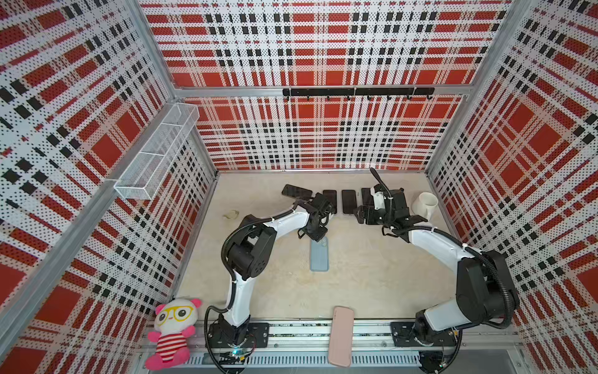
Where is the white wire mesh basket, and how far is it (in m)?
(151, 165), 0.728 m
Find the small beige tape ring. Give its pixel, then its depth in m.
(233, 213), 1.045 m
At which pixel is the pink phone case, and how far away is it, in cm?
(342, 323), 75.9 cm
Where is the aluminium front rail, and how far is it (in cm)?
(292, 342), 74.0 cm
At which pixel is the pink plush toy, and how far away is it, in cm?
(176, 319), 71.7 cm
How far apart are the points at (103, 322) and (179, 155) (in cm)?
62.9
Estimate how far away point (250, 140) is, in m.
1.135
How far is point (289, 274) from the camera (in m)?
0.885
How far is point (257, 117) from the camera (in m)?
1.026
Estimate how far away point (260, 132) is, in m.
1.097
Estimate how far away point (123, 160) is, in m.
0.672
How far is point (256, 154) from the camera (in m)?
1.204
